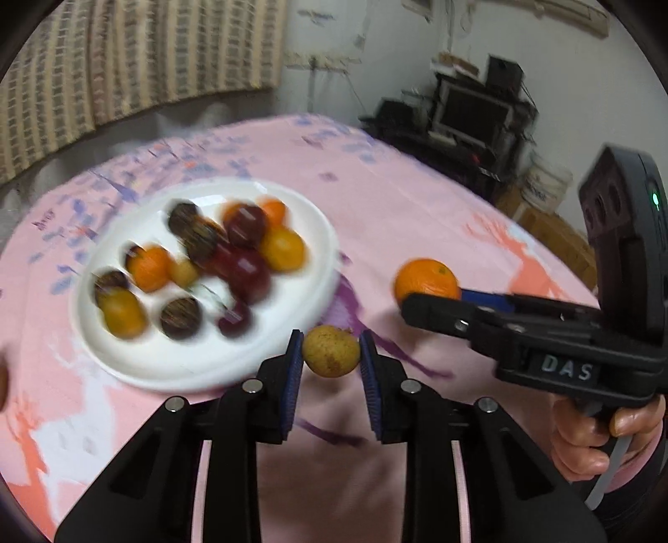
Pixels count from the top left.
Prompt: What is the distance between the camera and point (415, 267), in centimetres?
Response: 14.1 centimetres.

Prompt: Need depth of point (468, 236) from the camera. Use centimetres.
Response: 30.2 centimetres.

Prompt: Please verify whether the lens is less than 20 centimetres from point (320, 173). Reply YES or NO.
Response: NO.

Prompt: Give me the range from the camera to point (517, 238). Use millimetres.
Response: 321 millimetres.

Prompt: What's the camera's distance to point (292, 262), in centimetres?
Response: 20.8 centimetres.

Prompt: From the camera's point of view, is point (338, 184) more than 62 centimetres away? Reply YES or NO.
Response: NO.

